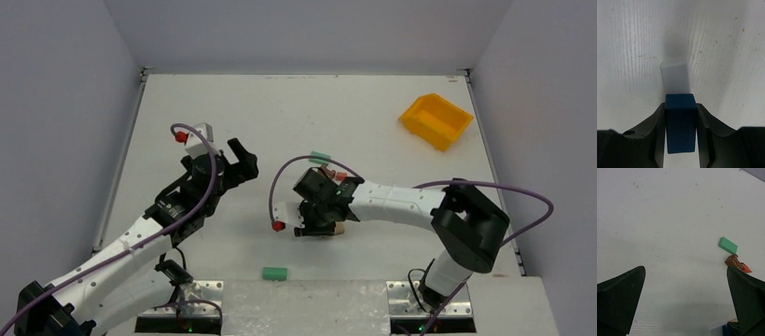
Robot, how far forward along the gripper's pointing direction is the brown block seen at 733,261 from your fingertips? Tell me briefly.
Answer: 161 mm more.
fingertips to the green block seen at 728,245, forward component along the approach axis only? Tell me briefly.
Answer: Estimated 211 mm.
